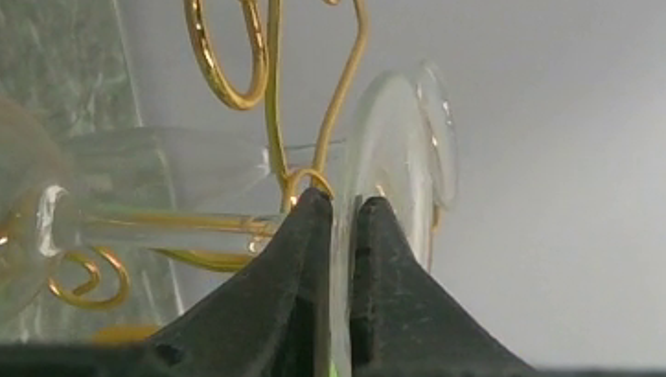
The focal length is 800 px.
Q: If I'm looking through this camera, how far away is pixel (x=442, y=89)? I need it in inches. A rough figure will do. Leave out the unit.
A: 27
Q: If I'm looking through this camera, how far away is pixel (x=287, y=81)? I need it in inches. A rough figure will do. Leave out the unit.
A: 29
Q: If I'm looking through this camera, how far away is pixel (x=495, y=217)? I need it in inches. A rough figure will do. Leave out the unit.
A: 28
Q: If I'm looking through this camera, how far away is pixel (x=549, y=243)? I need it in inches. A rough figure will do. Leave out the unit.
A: 28
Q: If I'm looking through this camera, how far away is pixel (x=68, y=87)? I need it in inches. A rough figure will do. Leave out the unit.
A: 25
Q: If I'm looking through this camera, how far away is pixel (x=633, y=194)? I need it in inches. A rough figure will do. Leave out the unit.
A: 26
